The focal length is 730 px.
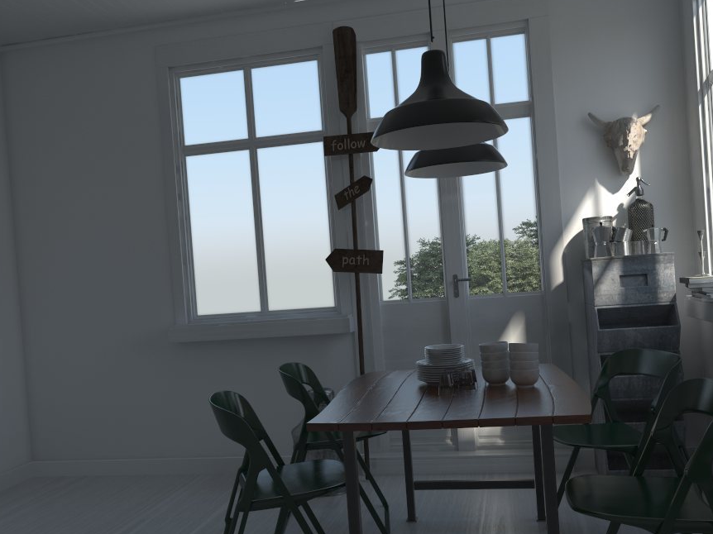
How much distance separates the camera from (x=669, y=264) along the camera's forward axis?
4.63m

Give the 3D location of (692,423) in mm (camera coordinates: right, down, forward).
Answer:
(2405, 1121, 5198)

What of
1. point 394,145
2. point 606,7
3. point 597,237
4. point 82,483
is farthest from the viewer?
point 82,483

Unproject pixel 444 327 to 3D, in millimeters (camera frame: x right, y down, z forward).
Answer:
(674, 466, 5596)

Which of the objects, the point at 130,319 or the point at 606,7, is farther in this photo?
the point at 130,319

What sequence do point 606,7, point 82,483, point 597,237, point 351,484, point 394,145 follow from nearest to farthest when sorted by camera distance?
point 351,484 → point 394,145 → point 597,237 → point 606,7 → point 82,483

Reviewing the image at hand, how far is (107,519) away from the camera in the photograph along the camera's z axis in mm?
4865

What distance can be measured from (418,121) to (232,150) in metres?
3.03

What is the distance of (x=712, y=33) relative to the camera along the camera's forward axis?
474 centimetres

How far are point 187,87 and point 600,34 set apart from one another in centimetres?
322

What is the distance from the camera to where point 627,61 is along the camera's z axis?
17.4ft

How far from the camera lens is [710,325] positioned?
4948mm

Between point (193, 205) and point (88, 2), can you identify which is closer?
point (88, 2)

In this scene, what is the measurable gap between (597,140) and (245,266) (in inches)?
113

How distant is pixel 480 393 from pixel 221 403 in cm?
125

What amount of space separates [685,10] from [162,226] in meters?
4.21

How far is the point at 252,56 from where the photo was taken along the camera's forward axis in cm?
589

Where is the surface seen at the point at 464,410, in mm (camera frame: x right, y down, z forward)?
(442, 588, 2983)

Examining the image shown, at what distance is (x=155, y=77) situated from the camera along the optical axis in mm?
6028

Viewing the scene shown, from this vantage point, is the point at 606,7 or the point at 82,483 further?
the point at 82,483

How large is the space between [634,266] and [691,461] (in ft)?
7.79

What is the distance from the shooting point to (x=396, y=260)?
224 inches

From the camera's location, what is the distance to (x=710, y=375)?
16.4ft
